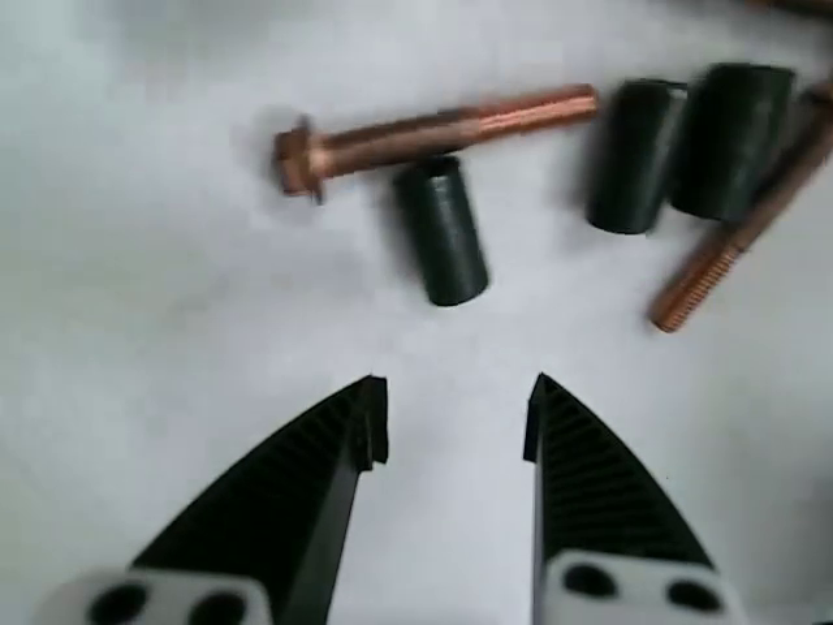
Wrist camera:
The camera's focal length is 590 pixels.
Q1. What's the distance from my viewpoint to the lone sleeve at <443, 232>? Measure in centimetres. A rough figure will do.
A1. roughly 14 cm

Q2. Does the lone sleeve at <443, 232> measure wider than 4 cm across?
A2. no

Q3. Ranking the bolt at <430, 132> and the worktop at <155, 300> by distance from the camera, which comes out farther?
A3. the worktop

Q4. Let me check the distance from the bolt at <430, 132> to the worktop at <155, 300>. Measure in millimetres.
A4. roughly 92 mm

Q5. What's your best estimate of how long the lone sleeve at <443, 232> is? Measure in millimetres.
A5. roughly 37 mm

